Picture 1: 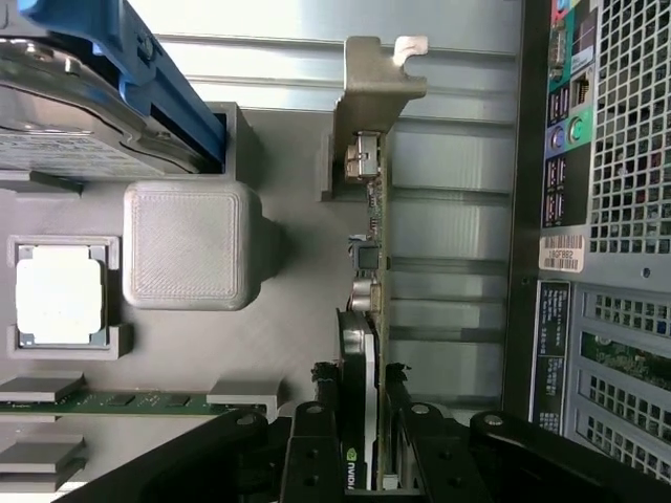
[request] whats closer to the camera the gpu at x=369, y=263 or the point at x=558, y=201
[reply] gpu at x=369, y=263
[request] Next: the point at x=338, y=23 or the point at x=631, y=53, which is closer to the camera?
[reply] point at x=631, y=53
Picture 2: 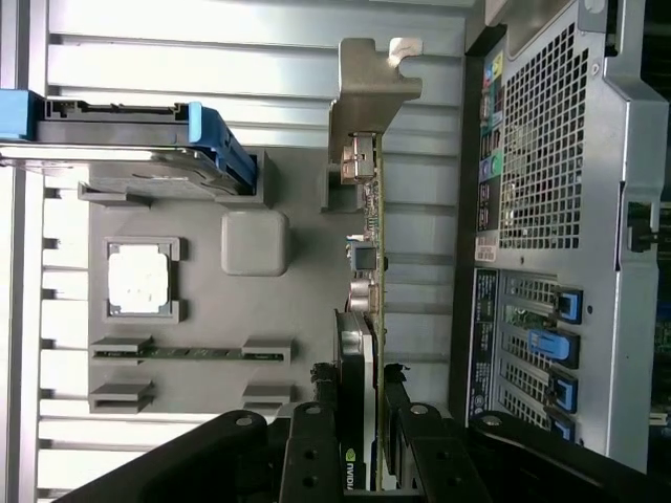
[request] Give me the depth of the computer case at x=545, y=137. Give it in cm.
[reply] 22.2
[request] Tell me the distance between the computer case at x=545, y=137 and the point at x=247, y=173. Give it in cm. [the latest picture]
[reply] 17.4
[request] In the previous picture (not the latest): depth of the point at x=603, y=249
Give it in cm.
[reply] 17.4
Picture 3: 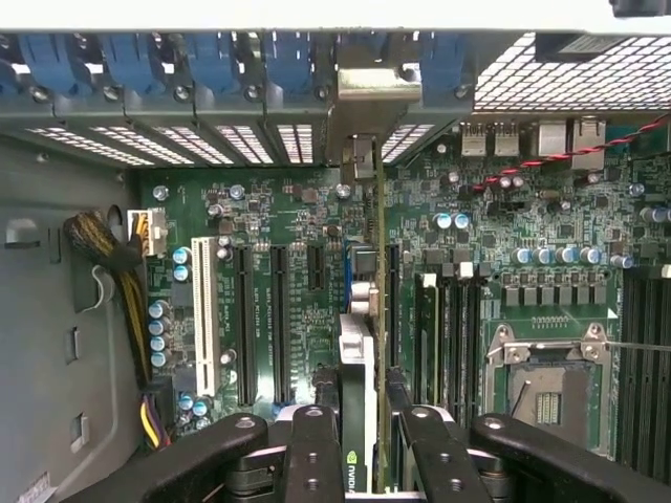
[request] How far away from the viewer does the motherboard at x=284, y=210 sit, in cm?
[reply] 22.9
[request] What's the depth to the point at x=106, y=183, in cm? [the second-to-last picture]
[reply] 24.2
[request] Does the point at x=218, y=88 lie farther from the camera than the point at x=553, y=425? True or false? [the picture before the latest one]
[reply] true
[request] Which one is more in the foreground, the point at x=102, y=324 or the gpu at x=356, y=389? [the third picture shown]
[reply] gpu at x=356, y=389
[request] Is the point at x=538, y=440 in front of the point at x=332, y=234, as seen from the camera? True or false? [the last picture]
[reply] true
